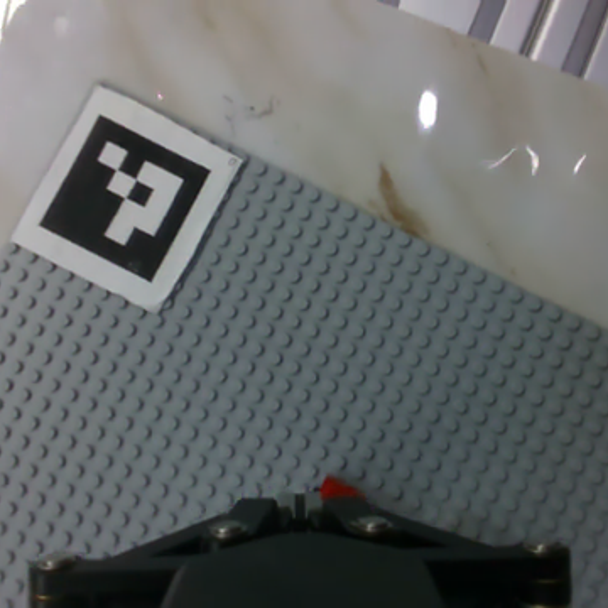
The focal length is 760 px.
What's the z-distance of the black-and-white corner marker @ column 130, row 193 from the camera in mm? Reply in plain English.
=> The black-and-white corner marker @ column 130, row 193 lies at roughly 301 millimetres from the camera.
Give me the width of the black-and-white corner marker @ column 130, row 193, please. Answer in mm. Reply in plain English.
=> The span of the black-and-white corner marker @ column 130, row 193 from edge to edge is 66 millimetres.
